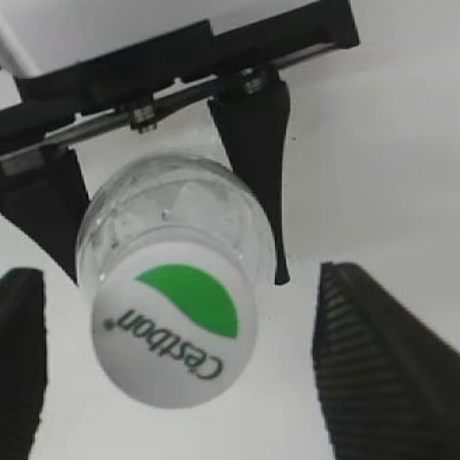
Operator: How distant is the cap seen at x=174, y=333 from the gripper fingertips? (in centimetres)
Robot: approximately 1.1 centimetres
